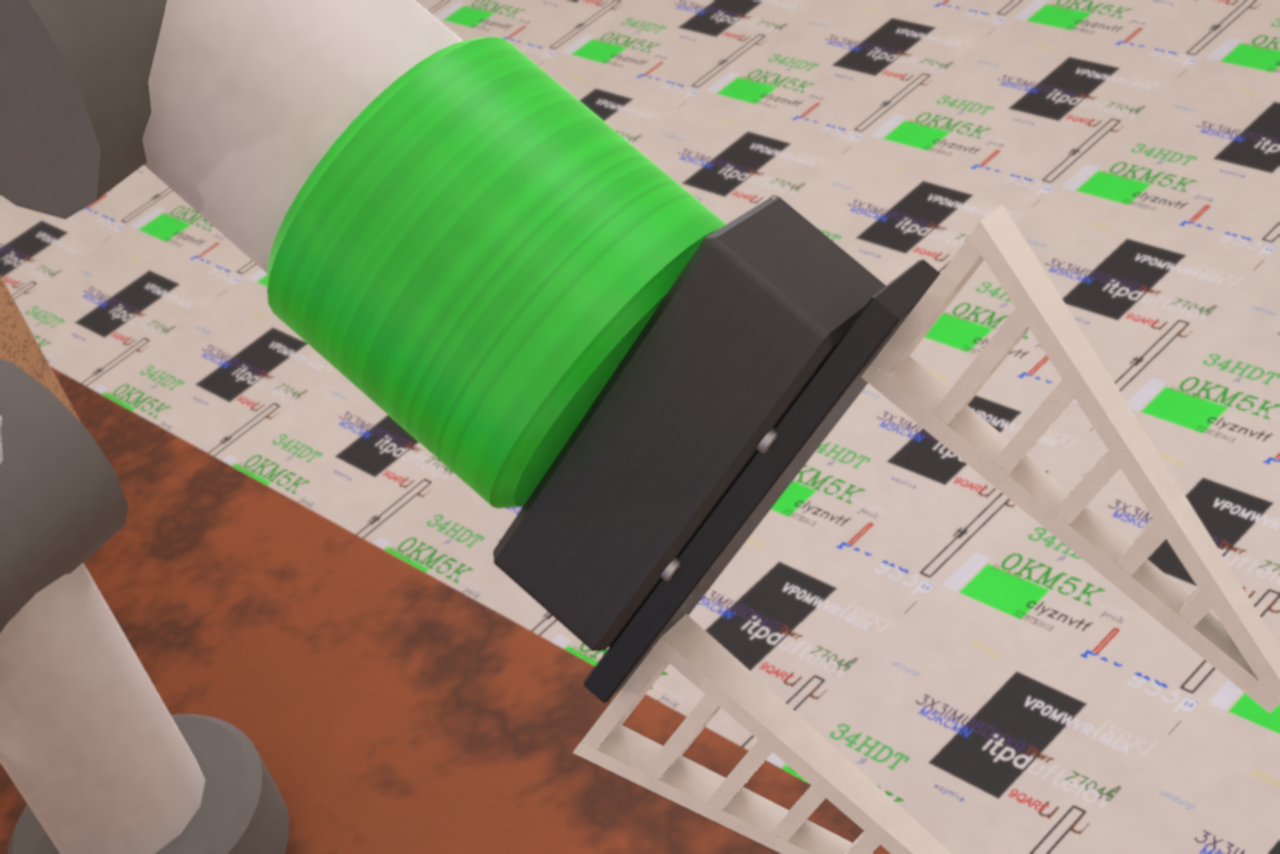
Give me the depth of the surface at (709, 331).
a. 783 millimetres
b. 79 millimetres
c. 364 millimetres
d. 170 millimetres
c
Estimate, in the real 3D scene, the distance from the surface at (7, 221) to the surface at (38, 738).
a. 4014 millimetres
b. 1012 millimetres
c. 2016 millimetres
c
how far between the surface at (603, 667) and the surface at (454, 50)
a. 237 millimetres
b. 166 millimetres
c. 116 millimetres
c
